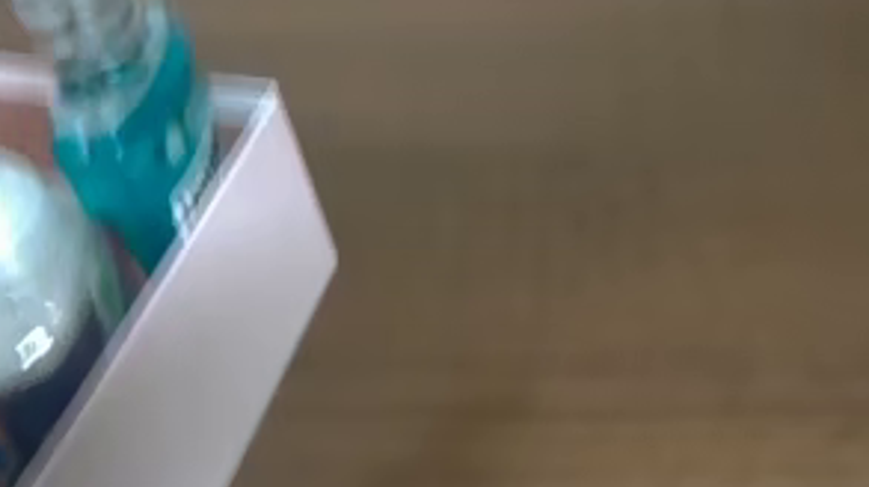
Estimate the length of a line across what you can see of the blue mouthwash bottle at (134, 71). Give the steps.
Real size ≈ 4.3 cm
Edges: (58, 96), (190, 53)
Size in the image = √((190 - 58)² + (96 - 53)²) = 139 px
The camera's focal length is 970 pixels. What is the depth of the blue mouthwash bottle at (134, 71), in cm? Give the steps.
Depth = focal length × real size / size in the image = 970 × 4.3 / 139 = 30.0 cm
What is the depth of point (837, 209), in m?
0.42
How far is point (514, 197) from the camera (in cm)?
43.9
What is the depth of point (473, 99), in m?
0.49
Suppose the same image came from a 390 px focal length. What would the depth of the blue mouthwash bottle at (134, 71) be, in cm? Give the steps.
Depth = focal length × real size / size in the image = 390 × 4.3 / 139 = 12.1 cm
